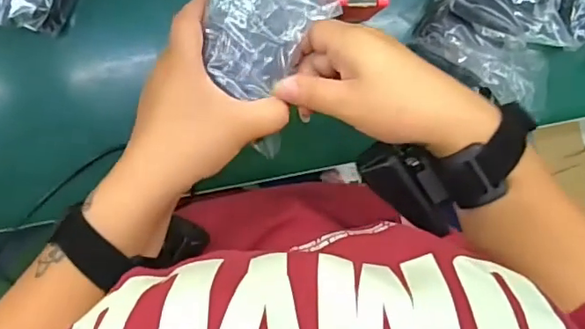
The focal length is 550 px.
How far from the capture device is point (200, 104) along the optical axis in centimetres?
32.3

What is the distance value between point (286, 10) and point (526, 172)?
0.566ft

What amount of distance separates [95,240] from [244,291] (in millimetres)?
122

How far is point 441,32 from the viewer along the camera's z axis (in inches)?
19.80

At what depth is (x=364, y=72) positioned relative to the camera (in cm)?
30.7

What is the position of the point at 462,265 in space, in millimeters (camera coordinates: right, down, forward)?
(77, 44, 254)

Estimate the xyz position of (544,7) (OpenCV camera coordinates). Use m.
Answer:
(0.241, -0.151, 0.509)

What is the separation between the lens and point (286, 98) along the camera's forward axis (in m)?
0.333

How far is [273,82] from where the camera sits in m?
0.335

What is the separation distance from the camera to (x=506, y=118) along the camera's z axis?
30.7 centimetres

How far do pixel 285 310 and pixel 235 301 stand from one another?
2.1cm

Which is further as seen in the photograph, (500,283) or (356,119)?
(356,119)

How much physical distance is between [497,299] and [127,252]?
0.639ft

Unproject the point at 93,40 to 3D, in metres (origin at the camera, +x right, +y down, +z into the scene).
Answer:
(-0.242, -0.151, 0.653)

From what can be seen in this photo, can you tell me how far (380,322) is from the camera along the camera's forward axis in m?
0.228

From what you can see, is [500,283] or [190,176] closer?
[500,283]

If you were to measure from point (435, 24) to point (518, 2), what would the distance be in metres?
0.078

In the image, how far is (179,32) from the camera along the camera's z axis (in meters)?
0.332

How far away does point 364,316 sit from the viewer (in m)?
0.230
